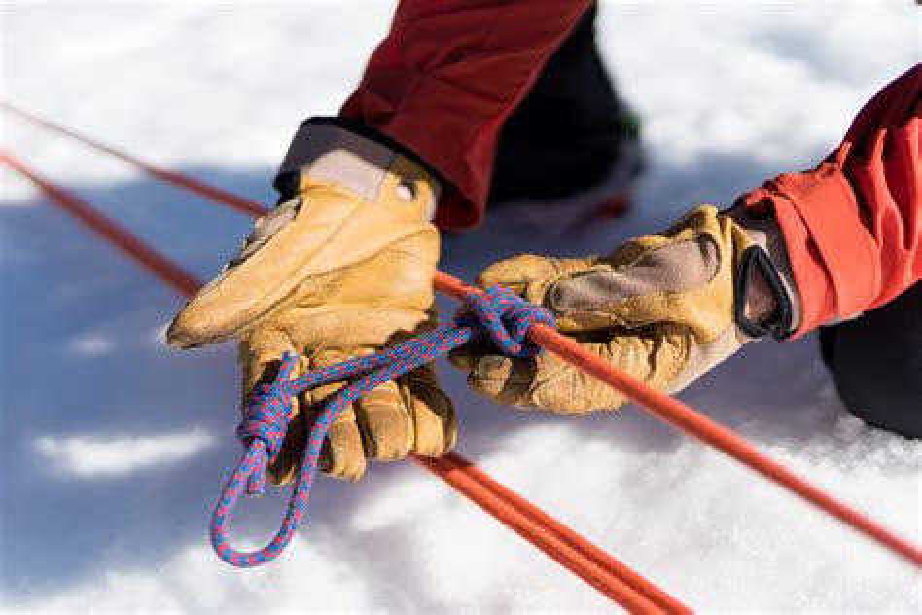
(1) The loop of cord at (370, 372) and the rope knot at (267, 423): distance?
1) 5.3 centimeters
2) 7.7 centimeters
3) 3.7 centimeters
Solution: 2) 7.7 centimeters
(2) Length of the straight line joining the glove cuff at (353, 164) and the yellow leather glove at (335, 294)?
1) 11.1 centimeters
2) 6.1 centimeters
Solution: 1) 11.1 centimeters
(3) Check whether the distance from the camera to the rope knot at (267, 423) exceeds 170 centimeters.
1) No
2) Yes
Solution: 1) No
